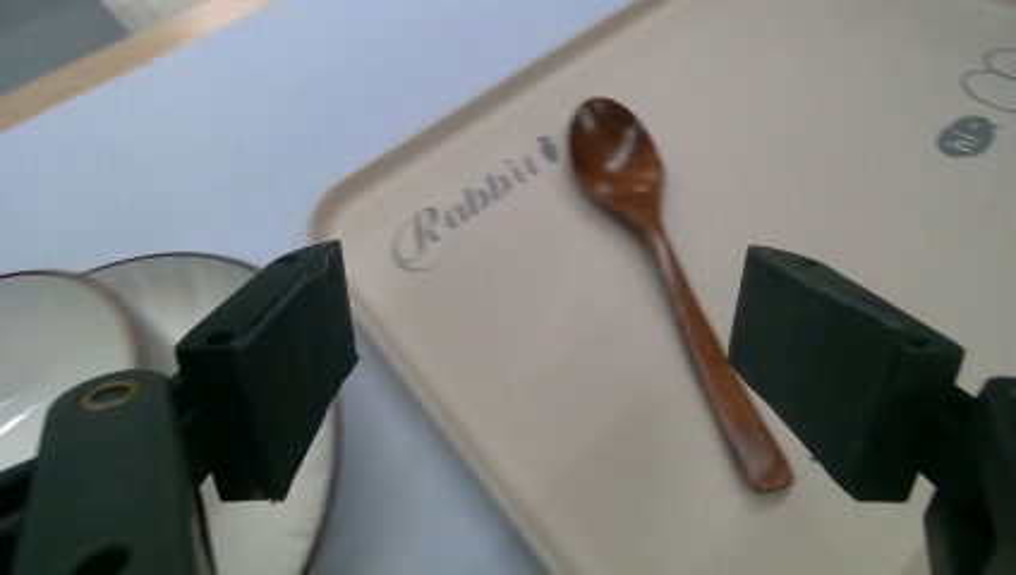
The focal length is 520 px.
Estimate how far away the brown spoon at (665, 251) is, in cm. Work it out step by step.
True span ≈ 18.4 cm
Opposite edges: (584, 103), (792, 481)
Apparent span = √((792 − 584)² + (481 − 103)²) = 431 px
Distance = focal length × true span / apparent span = 520 × 18.4 / 431 = 22.2 cm
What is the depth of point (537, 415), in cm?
19.1
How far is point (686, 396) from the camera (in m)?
0.189
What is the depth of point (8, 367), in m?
0.170
